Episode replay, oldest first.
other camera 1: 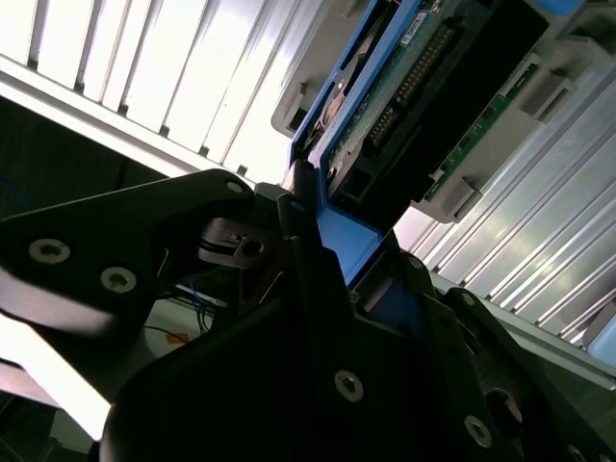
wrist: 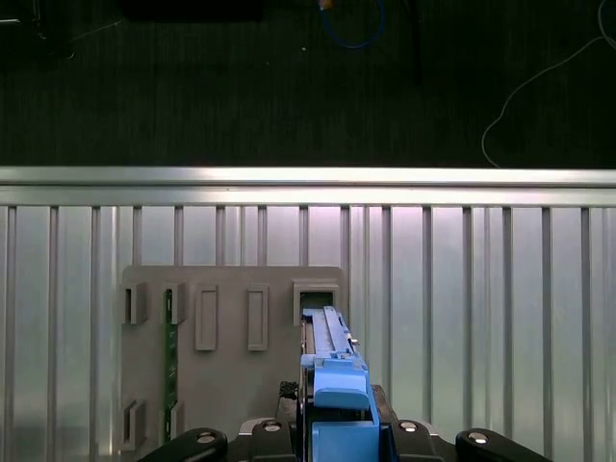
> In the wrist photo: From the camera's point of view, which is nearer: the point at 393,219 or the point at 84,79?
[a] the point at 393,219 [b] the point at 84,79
a
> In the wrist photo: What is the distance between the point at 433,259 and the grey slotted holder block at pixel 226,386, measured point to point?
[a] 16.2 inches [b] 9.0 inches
b
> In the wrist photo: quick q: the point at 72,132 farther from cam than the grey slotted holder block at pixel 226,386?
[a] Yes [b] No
a
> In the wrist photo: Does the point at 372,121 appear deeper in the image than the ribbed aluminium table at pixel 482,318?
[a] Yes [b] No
a
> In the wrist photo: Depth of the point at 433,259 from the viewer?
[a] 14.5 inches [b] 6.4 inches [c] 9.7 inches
a
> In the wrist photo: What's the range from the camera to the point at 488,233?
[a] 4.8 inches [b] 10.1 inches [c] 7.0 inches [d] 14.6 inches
d
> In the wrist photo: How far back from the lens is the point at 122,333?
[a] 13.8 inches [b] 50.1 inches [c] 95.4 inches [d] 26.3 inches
a
